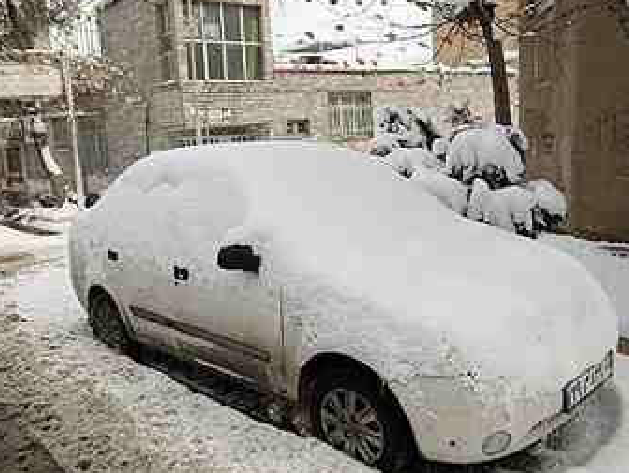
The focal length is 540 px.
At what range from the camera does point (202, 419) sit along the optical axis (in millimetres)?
3522

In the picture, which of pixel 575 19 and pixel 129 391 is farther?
pixel 575 19

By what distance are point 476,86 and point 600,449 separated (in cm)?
2236

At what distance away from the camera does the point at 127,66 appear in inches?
691

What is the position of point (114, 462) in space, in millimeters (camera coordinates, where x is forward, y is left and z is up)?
(3130, 1121, -1254)

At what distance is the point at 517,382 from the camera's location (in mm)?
2566

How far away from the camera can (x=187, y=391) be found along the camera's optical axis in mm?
3937

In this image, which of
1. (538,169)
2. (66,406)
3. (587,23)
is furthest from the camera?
(538,169)

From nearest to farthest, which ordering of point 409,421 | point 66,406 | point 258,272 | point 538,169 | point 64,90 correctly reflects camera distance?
1. point 409,421
2. point 258,272
3. point 66,406
4. point 538,169
5. point 64,90

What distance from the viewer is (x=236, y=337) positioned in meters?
3.44

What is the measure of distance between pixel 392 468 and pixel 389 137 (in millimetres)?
4793

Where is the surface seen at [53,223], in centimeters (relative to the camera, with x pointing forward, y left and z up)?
(1394, 676, 36)

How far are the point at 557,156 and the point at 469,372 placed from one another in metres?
8.37

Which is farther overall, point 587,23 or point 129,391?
point 587,23

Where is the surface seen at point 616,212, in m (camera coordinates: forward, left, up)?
(7.81, -4.28, 0.36)

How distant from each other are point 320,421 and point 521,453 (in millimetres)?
1124

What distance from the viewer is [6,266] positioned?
9.01m

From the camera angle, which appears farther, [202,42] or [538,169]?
[202,42]

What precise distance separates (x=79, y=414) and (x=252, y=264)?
1.65 m

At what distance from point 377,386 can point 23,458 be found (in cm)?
213

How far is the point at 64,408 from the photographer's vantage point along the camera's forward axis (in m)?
3.79

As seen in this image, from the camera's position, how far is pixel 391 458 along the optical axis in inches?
110

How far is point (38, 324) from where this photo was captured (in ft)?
18.6
